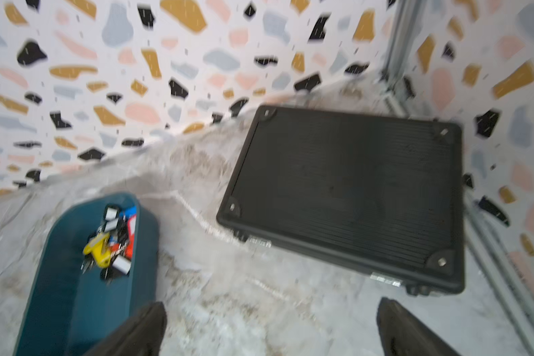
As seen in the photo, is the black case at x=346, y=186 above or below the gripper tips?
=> above
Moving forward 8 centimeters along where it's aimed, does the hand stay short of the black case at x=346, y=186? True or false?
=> true
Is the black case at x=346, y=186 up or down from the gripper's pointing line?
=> down
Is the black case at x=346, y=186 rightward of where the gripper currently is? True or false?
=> true
